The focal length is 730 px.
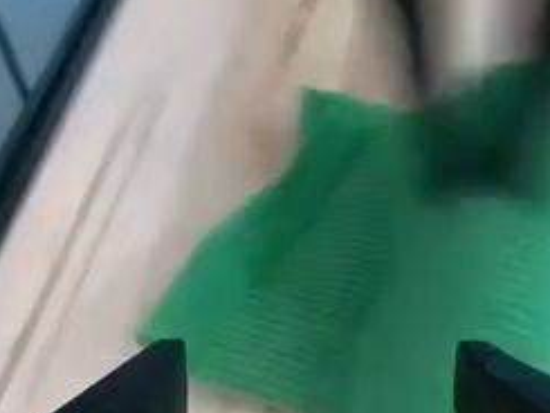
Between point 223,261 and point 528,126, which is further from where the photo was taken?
point 223,261

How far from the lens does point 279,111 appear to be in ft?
0.78

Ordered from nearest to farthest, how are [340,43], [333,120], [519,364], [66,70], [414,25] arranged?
[519,364]
[414,25]
[333,120]
[340,43]
[66,70]

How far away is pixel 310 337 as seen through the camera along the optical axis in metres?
0.18

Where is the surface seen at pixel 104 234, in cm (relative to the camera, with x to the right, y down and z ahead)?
(-5.3, 0.9, 22.1)

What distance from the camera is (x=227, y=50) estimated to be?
26.3cm

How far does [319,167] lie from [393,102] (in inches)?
1.38

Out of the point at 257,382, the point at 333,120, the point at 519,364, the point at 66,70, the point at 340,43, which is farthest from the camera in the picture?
the point at 66,70

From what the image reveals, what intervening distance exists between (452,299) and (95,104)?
0.15m

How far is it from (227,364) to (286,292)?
2.4cm

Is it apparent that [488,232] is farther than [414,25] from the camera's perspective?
Yes

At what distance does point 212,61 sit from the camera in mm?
261

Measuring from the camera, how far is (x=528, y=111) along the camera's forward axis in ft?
0.50

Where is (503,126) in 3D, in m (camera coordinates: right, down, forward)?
(0.048, -0.017, 0.156)

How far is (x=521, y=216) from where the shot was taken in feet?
0.60

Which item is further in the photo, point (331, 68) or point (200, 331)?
point (331, 68)

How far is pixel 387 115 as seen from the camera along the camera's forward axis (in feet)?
0.73

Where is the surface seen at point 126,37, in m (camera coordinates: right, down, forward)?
(-0.057, -0.065, 0.281)

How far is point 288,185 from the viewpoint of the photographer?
21.3cm

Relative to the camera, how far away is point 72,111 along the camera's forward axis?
262 mm

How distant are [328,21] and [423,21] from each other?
0.402 ft

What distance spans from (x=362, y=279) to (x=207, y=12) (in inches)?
5.45
